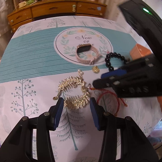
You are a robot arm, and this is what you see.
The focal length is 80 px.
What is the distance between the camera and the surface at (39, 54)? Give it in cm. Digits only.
19.0
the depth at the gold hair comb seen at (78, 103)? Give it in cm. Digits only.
15.4
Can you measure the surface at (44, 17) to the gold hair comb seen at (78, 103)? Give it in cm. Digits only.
94.0
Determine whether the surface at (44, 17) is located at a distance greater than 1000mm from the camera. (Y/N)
N
